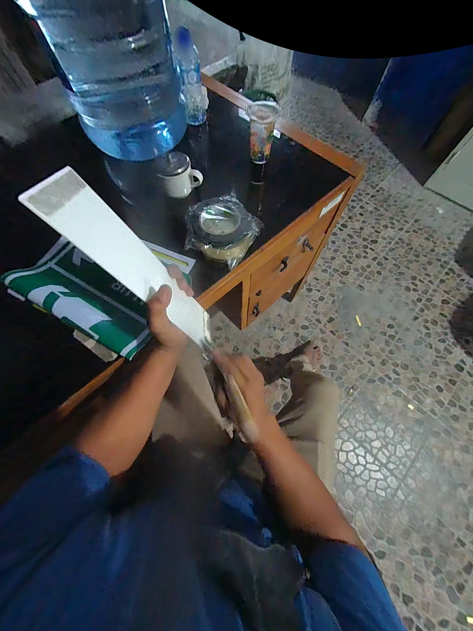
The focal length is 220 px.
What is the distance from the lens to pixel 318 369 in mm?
1115

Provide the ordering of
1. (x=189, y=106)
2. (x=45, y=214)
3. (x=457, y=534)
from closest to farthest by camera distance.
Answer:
(x=45, y=214), (x=189, y=106), (x=457, y=534)

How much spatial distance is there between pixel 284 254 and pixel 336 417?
0.86m

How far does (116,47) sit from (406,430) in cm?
160.4

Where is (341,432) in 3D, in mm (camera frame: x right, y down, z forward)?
(485, 541, 1017)

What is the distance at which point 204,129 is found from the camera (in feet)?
2.21

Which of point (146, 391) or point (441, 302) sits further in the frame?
point (441, 302)

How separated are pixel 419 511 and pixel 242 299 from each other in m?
1.17

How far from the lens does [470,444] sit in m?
1.03

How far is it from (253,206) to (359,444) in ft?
3.60

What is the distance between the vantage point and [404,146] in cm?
180.7

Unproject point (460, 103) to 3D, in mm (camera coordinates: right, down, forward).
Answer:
(1483, -1401, 1448)

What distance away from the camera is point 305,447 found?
20.38 inches

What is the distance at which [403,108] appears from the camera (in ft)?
5.67

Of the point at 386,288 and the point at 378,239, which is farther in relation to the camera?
the point at 378,239

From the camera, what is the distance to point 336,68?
74.92 inches

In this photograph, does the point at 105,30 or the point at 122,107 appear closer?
the point at 105,30

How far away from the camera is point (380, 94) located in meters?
1.80

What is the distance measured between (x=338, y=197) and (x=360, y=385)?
0.91 meters

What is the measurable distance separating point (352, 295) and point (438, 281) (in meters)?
0.56

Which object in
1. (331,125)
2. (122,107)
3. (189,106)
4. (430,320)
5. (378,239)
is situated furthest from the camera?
(331,125)

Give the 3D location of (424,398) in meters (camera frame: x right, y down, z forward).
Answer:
(0.926, 0.410, 1.081)

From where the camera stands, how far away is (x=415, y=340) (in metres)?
1.19
